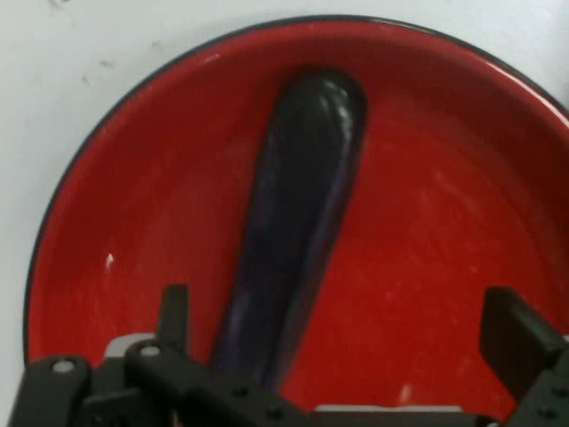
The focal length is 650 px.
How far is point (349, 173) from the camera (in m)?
0.258
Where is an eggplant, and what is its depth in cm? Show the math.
Pixel: (300, 218)
Opposite edges: (247, 213), (335, 240)
Size in pixels = sqrt((335 - 247)^2 + (240 - 213)^2) = 92 px
Physical size: about 3.7 cm
Distance = focal length * physical size / size in pixels = 650 * 3.7 / 92 = 26.1 cm
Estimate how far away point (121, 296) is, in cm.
30.4
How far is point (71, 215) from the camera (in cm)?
28.3
